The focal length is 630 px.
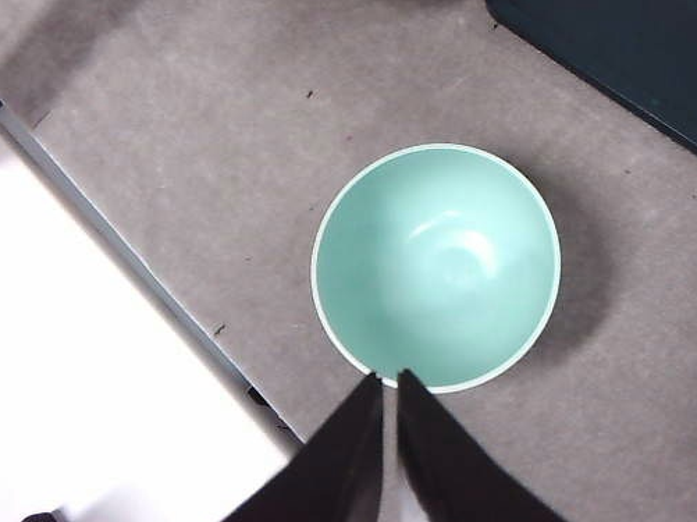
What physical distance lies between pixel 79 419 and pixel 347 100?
10.07 inches

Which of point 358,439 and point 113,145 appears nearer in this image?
point 358,439

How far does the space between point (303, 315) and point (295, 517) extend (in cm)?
29.6

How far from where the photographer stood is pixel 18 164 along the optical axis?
0.465 m

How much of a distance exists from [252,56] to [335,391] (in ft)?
0.750

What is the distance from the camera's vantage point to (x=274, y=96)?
40.9 centimetres

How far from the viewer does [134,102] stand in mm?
446

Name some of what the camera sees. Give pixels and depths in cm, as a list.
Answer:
- teal bowl (437, 267): 34.3 cm

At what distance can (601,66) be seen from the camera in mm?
338

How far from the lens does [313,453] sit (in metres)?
0.090

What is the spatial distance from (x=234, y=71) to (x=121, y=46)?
0.098m

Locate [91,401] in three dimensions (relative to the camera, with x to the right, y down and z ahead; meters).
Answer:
(-0.157, 0.086, 0.400)

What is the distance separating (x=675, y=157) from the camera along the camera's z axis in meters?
0.318

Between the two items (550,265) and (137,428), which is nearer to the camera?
(550,265)

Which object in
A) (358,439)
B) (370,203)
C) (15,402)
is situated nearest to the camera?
(358,439)

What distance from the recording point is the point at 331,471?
8.5 cm

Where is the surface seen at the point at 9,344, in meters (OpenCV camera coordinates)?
(-0.222, 0.055, 0.431)

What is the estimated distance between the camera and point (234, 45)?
1.407 feet
